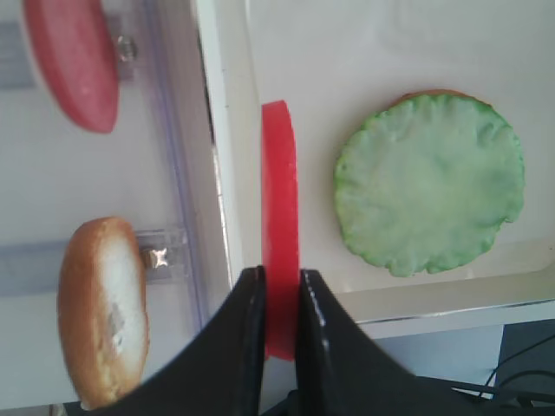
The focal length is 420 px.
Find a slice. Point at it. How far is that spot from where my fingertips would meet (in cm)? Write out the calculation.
Where the fingertips would meet: at (282, 287), depth ≈ 12.1 cm
Slice: at (428, 178), depth ≈ 25.3 cm
Ahead = object depth - fingertip depth = 25.3 - 12.1 = 13.2 cm
Right of the fingertips ≈ 8.8 cm
Down from the fingertips ≈ -3.5 cm
Total distance = √(ahead² + right² + down²) = √(13.2² + 8.8² + (-3.5)²) = 16.2 cm
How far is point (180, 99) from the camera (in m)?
0.243
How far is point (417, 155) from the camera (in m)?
0.247
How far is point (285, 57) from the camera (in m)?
0.243
